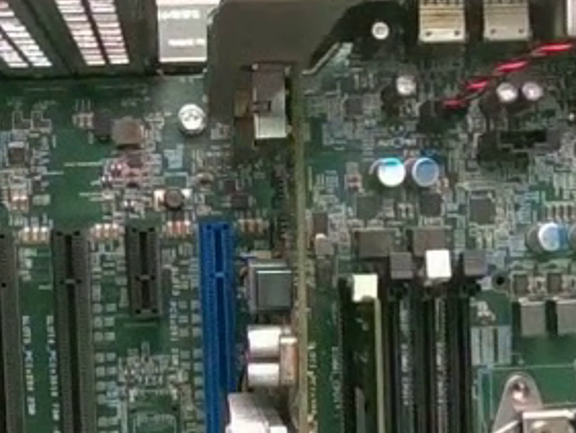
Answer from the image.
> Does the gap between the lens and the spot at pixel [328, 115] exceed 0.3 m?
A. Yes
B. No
B
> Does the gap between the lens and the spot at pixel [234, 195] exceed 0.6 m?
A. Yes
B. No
B
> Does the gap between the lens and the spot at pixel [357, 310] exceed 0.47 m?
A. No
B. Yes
A
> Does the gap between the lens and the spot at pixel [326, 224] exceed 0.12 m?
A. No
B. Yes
B
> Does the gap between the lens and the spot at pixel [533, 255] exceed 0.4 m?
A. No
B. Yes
A
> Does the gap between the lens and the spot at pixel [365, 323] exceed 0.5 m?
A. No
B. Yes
A
